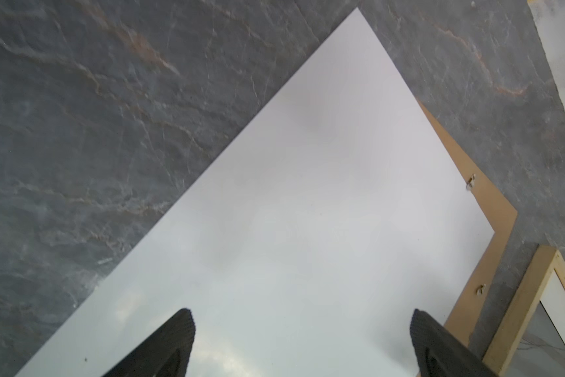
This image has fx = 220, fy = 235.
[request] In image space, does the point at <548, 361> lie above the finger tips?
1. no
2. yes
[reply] 1
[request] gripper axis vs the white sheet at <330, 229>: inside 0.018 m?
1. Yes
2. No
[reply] 2
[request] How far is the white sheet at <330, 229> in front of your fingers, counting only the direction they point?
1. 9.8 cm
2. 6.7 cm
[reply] 1
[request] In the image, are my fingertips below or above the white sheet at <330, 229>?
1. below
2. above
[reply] 1
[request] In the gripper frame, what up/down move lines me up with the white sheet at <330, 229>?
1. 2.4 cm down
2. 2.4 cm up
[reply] 1
